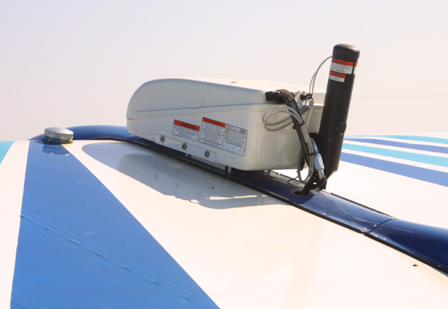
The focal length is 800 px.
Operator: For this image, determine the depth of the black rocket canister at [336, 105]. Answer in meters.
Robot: 2.12 m
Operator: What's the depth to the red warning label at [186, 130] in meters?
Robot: 2.26 m
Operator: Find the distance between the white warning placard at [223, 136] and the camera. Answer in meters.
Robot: 2.15 m
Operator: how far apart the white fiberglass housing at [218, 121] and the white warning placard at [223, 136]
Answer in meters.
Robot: 0.04 m
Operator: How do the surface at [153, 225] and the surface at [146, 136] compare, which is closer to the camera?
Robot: the surface at [153, 225]
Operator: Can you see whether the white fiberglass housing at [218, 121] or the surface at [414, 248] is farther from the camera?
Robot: the white fiberglass housing at [218, 121]
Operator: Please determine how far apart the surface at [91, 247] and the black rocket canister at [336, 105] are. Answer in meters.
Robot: 0.79 m
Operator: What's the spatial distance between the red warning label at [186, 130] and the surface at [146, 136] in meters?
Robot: 0.19 m
